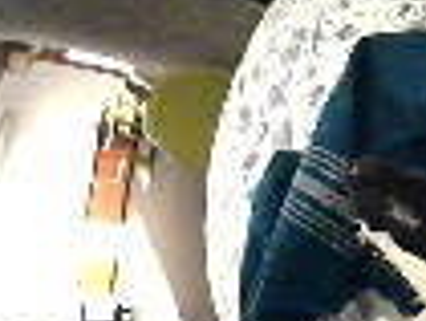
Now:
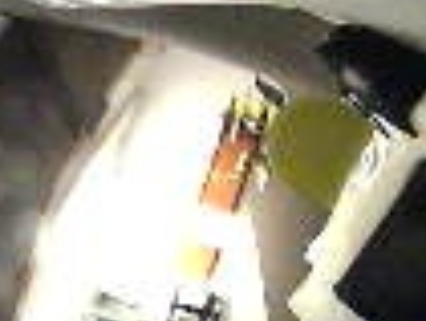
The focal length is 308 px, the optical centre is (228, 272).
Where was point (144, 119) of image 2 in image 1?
[16, 143]
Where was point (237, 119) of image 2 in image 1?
[111, 128]
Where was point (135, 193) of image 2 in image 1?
[19, 218]
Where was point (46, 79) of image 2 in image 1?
out of view
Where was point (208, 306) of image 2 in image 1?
[118, 319]
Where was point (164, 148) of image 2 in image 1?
[41, 167]
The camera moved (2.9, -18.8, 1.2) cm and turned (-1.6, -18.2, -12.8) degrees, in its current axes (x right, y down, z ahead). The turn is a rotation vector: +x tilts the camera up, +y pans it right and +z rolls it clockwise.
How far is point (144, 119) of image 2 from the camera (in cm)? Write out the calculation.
Match in image 1: (16, 143)
Lens distortion: too large to triangulate
Depth: about 507.1 cm
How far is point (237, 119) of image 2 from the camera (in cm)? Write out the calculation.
Match in image 1: (111, 128)
Lens distortion: too large to triangulate
Depth: about 491.6 cm
